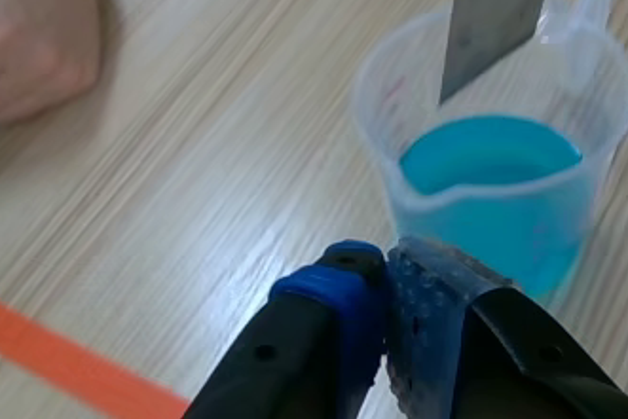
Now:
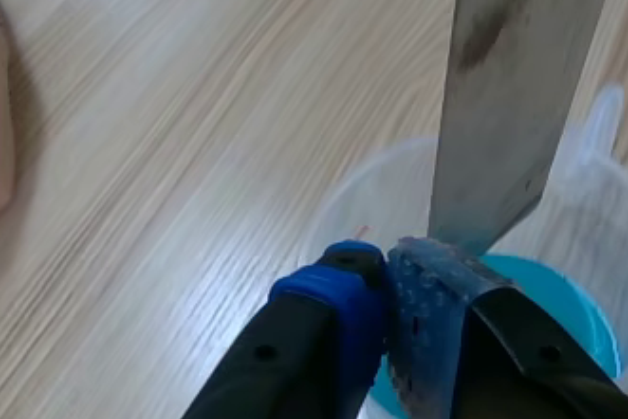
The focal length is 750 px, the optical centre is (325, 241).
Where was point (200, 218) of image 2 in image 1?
[258, 99]
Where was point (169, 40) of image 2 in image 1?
out of view
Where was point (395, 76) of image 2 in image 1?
out of view
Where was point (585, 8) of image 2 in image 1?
out of view
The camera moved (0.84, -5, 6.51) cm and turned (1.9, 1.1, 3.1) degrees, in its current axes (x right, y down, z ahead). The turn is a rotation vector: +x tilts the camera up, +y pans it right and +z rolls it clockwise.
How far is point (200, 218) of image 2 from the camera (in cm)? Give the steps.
Same point in image 1: (258, 99)
Lens distortion: small
Corrected for the turn = (258, 99) rotated by (-1.9, -1.1, -3.1) degrees = (237, 129)
Disparity in y = 129 - 218 = -89 px
Pixels from centre = 129 - 241 = -112 px
Depth = (focal length * move down - pixels from centre * move ahead) / disparity = (750 * (-5) - (-112) * 6.51) / (-89) = (-3750 - (-729.12)) / (-89) = -3020.88 / (-89) = 33.9 cm
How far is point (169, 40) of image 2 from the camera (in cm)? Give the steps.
Same point in image 1: out of view, so can't triangulate
Depth by eye ≈ 41.5 cm
